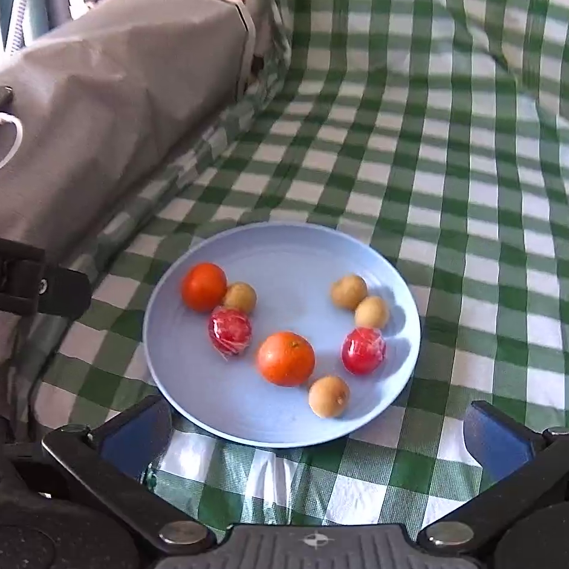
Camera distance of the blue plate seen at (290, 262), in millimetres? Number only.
367
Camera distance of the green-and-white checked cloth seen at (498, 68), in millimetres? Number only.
503
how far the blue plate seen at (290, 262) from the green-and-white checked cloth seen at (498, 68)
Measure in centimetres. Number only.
39.6
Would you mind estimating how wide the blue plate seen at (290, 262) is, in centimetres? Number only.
19.4
